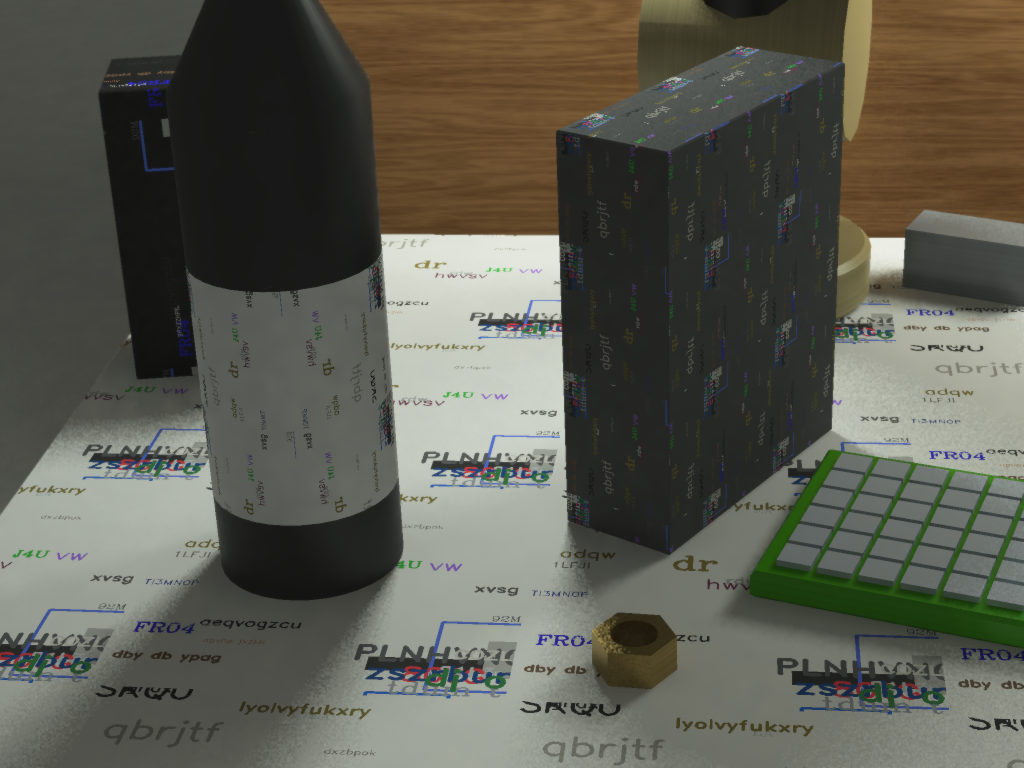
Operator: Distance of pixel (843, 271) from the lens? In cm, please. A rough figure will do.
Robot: 115 cm
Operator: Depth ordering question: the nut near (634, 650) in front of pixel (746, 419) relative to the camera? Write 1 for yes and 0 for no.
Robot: 1
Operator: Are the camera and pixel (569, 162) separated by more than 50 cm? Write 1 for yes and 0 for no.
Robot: 1
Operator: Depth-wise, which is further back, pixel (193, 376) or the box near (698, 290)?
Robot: Pixel (193, 376)
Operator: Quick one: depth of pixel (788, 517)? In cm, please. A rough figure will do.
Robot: 92 cm
